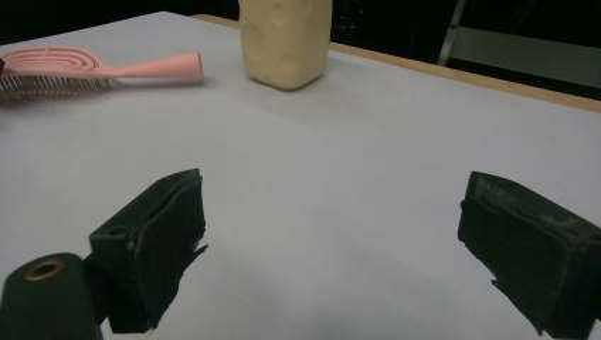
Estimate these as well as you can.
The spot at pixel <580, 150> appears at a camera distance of 272 millimeters.
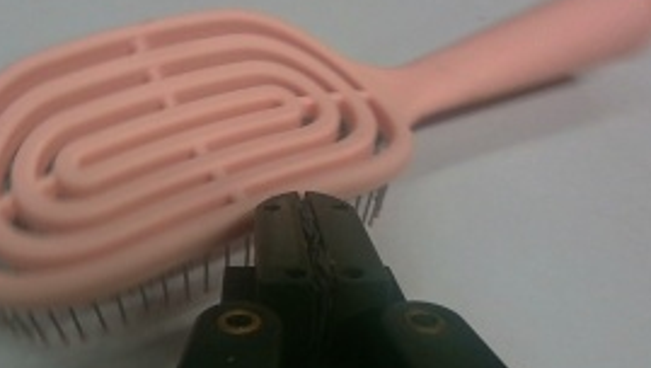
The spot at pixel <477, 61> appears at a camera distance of 178 millimeters.
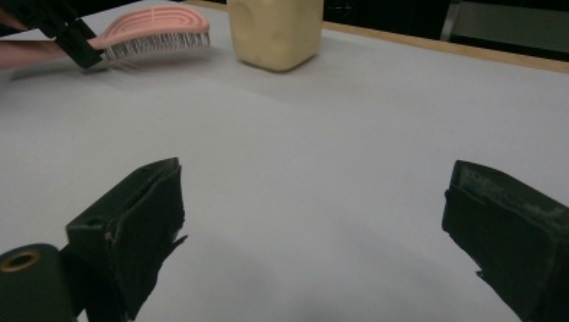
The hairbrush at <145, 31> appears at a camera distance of 319 millimeters.
